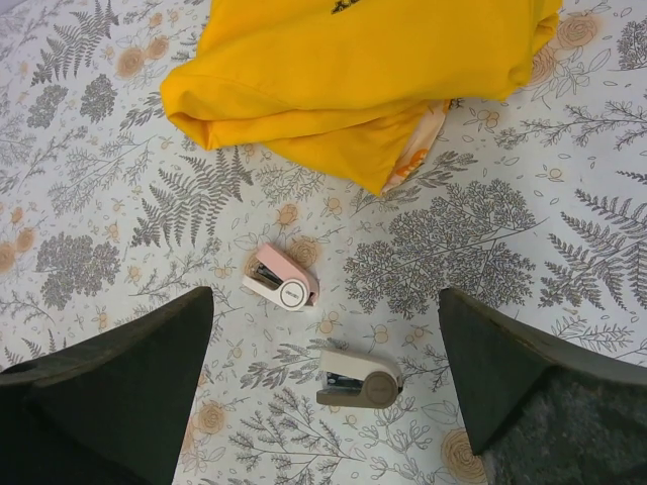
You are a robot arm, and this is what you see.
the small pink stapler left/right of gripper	left
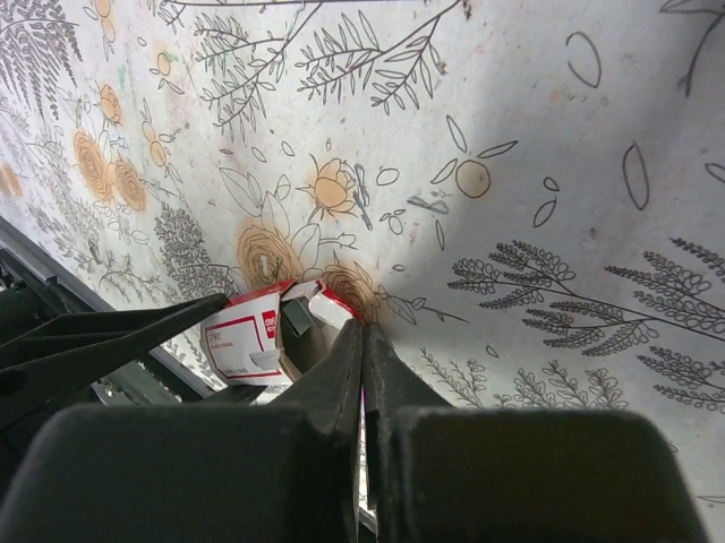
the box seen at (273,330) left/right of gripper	left
